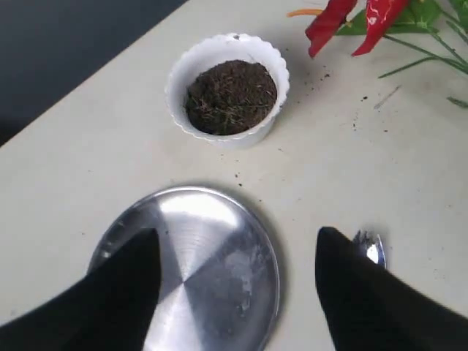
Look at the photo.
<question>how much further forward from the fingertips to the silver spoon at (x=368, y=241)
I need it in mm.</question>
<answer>201 mm</answer>
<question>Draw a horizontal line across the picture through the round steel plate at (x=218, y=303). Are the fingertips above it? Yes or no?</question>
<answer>yes</answer>
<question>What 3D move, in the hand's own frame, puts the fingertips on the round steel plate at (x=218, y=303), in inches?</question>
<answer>0.6 in to the left, 7.4 in down, 7.3 in forward</answer>
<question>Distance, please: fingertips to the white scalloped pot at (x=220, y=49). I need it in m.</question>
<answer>0.306 m</answer>
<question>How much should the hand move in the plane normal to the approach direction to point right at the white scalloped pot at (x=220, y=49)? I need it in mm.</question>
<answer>15 mm to the left, 46 mm up</answer>
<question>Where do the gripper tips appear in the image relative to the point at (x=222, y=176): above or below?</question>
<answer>below</answer>
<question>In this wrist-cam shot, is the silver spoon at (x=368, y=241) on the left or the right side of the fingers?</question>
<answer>right</answer>
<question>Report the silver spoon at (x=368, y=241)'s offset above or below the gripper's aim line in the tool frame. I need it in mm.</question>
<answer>127 mm down</answer>
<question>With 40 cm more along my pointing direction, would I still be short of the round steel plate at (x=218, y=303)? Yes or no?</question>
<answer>no</answer>
